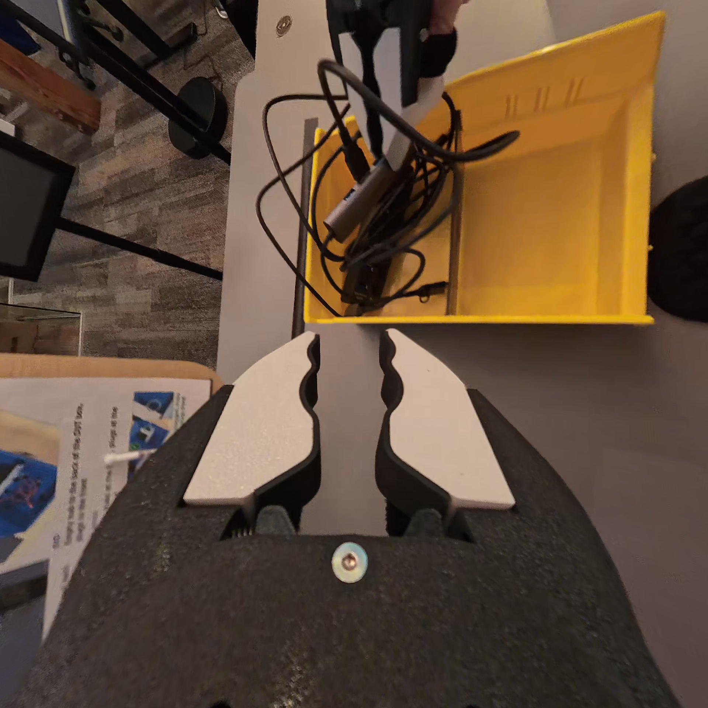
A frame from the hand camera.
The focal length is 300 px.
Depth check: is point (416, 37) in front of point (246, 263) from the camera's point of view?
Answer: yep
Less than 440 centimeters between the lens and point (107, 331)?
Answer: yep
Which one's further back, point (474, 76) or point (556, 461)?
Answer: point (556, 461)
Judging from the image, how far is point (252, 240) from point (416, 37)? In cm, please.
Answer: 37.1 centimeters
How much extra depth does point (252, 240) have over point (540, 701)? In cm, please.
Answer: 45.5 centimeters
